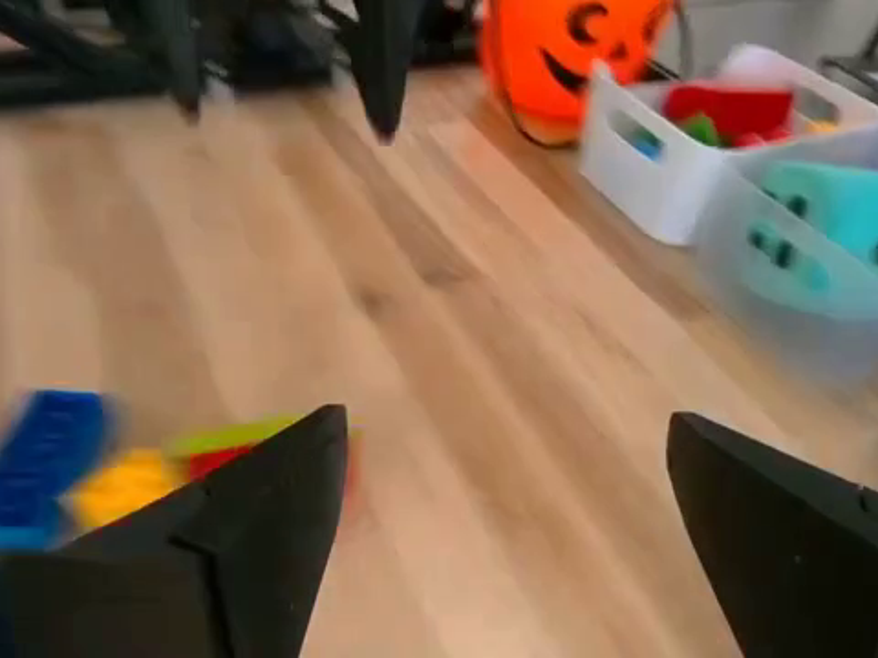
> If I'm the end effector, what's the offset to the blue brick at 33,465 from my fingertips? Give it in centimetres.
Left by 17.7 cm, down by 7.6 cm, forward by 10.3 cm
